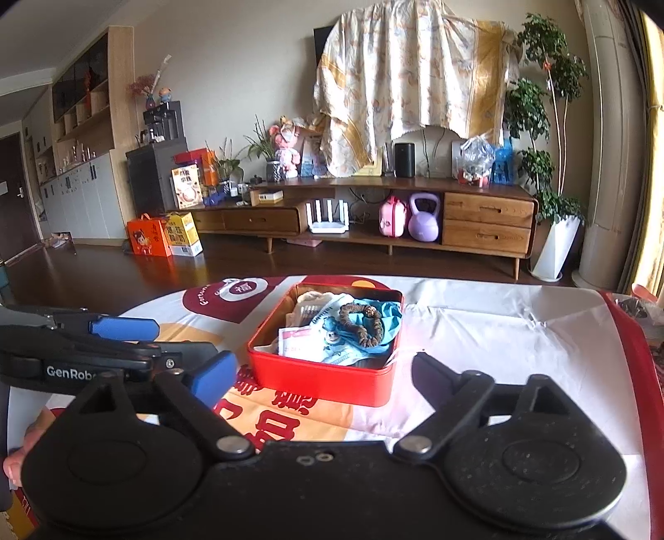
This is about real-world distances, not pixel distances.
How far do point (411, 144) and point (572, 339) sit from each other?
1.549 meters

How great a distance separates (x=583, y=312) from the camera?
38.6cm

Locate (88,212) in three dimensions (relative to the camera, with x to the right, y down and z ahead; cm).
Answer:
(-266.1, -79.4, 266.3)

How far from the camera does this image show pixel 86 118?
2.236 m

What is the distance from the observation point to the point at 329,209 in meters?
1.901

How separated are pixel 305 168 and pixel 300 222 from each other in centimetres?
40.7

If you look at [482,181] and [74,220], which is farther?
[74,220]

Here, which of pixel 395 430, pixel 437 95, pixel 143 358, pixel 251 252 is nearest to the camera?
pixel 143 358

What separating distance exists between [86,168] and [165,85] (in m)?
1.307

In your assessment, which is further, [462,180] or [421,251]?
[421,251]

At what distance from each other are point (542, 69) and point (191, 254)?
2566 mm

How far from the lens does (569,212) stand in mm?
1210

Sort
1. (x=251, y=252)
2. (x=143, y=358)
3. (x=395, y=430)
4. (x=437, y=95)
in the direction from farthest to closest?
(x=251, y=252) → (x=437, y=95) → (x=395, y=430) → (x=143, y=358)

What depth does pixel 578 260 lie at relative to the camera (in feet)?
4.768

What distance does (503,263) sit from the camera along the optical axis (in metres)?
1.642

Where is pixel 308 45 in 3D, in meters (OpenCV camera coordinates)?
(-0.104, -1.531, 1.563)

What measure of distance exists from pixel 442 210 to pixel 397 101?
26.28 inches

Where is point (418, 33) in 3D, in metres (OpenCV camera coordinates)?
(0.516, -1.370, 1.231)

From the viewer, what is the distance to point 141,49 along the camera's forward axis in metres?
1.893

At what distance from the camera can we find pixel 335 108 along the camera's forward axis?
158.1 cm

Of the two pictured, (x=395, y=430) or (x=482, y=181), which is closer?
(x=395, y=430)

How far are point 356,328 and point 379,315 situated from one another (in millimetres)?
41

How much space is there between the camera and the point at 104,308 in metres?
1.615
